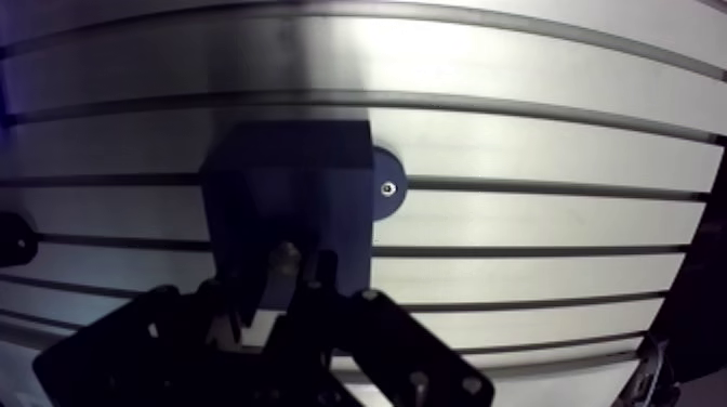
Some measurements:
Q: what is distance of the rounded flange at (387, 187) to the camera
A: 0.242 m.
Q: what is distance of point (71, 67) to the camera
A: 0.202 m.
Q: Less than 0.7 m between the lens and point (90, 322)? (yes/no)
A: Yes.
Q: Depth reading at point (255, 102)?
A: 0.225 m.
